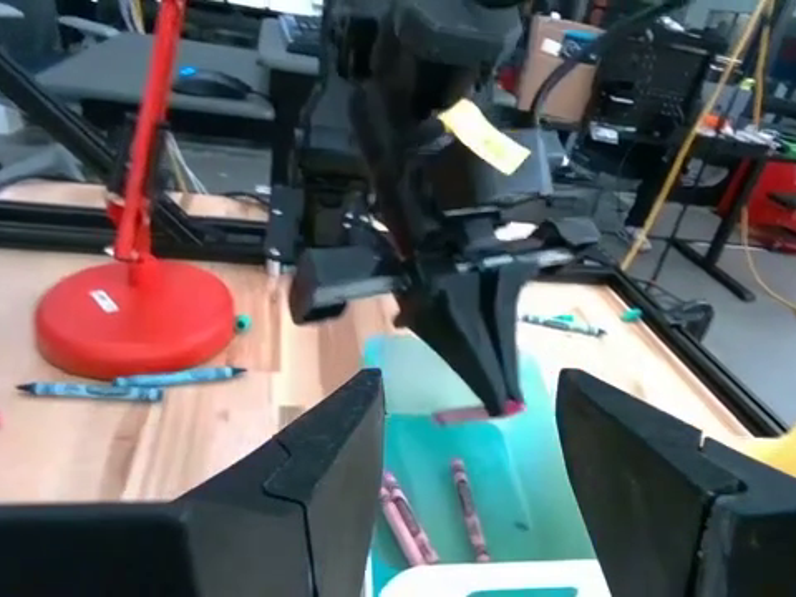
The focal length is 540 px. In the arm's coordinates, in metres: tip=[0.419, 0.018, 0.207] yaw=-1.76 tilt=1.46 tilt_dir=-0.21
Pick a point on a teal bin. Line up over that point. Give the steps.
Teal bin: at (533, 481)
Going straight down, the gripper lands: below the image
Offset right in the image ≈ 0.099 m
Offset up in the image ≈ 0.187 m
Image right, in the arm's axes = (cos(yaw), sin(yaw)) = (cos(-1.76), sin(-1.76)) = (-0.188, -0.982)
Image up, in the arm's axes = (-sin(yaw), cos(yaw)) = (0.982, -0.188)
Move = offset right × image right + offset up × image up = 0.099 × (-0.188, -0.982) + 0.187 × (0.982, -0.188) = (0.165, -0.132) m
New position = tip + move = (0.419, 0.018) + (0.165, -0.132) = (0.584, -0.114) m
Distance to move = √(0.165² + (-0.132)²) = 0.211 m
Already lined up (within 0.02 m)? 0.211 ≥ 0.02, so no
